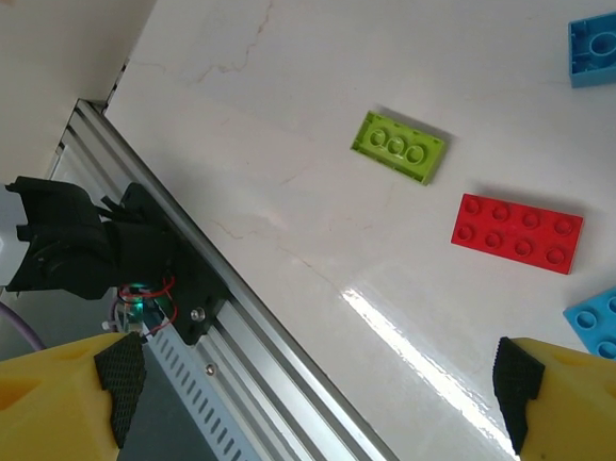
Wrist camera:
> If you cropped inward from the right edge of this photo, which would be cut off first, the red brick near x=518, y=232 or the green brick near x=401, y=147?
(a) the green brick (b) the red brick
(b)
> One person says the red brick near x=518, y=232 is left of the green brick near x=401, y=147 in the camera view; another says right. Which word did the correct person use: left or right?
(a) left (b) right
(b)
